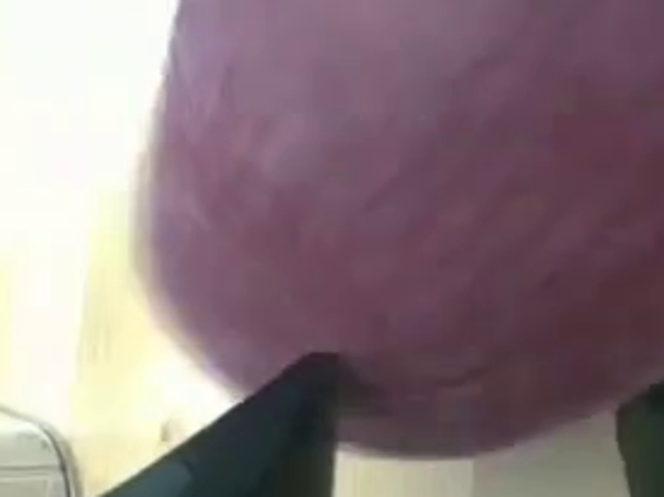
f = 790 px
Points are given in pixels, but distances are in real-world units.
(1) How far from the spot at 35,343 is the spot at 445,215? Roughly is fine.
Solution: About 0.20 m apart.
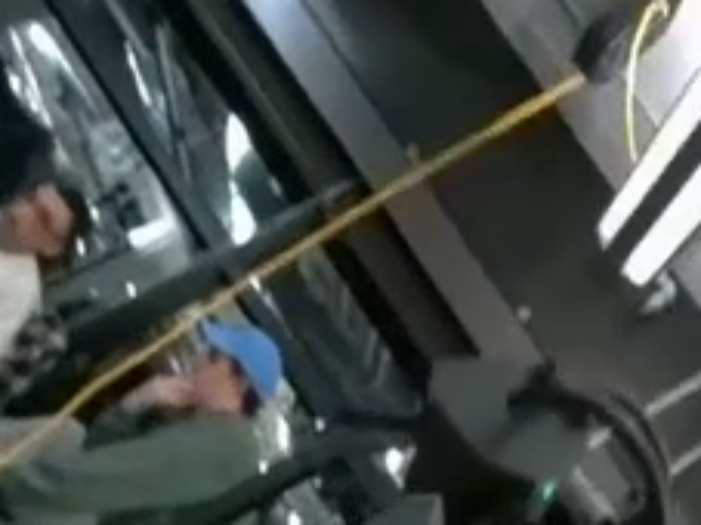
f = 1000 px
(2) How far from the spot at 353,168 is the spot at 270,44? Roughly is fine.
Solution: About 0.62 m apart.
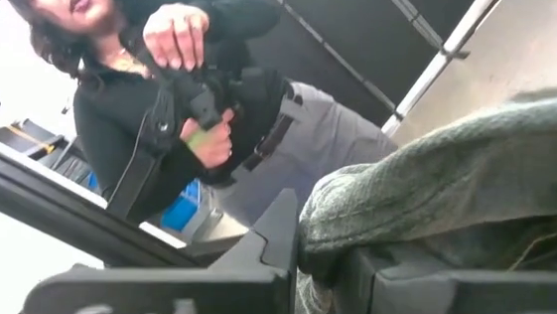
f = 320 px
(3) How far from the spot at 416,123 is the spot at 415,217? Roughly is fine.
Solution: About 2.42 m apart.
